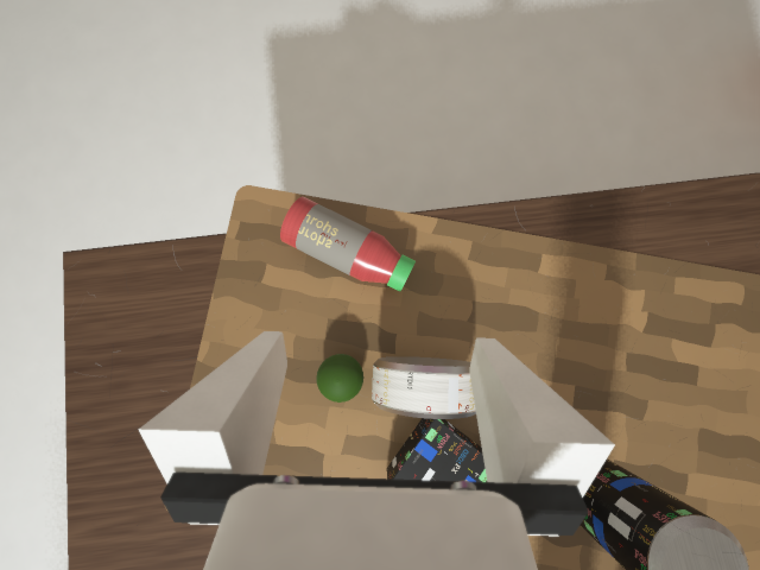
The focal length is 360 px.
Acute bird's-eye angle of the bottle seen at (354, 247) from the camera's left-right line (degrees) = 27
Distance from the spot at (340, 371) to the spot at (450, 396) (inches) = 4
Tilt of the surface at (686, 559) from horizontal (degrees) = 0
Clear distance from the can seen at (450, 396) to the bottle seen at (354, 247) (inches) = 2
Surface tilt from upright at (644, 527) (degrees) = 0
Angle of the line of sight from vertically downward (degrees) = 7
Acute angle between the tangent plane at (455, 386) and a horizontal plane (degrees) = 20
